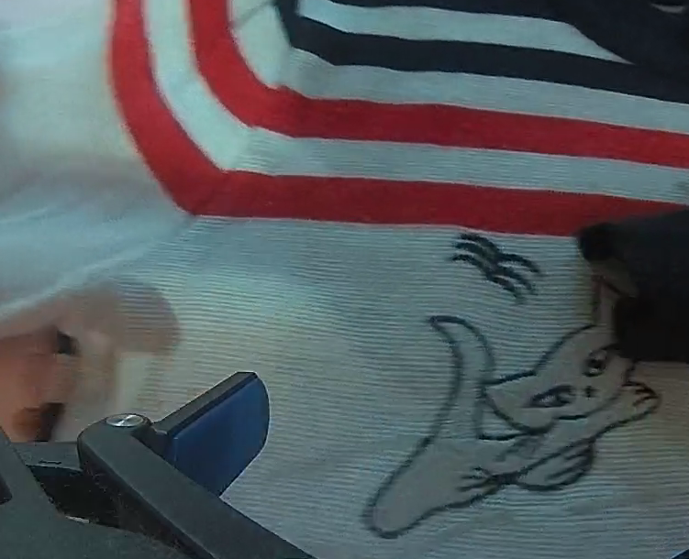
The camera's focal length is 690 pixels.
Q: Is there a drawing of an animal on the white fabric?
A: Yes, a cat-like animal is outlined in dark lines on the fabric.
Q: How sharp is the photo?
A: The photo is somewhat soft and grainy, with blurry areas on the left side.
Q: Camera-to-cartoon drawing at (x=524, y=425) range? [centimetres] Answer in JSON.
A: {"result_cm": 19.7}
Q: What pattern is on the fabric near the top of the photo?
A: Red, white and dark stripes
